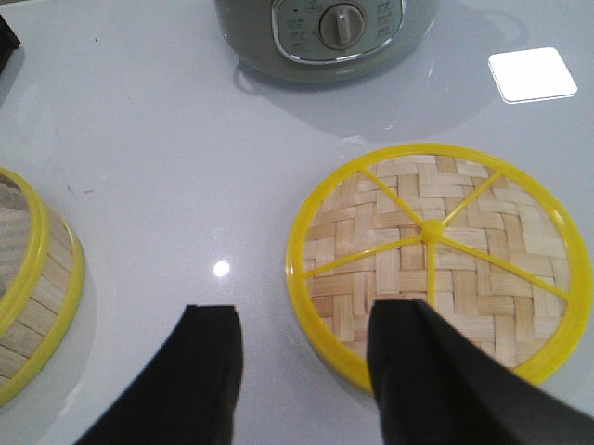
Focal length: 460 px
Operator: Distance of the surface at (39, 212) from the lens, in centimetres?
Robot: around 36cm
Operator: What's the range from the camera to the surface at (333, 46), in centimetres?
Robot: around 42cm
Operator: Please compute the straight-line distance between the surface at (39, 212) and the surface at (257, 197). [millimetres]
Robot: around 178mm
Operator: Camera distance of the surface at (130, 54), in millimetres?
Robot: around 581mm
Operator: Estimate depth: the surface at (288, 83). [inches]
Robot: around 20in
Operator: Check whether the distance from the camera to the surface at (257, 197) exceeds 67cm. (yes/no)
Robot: no
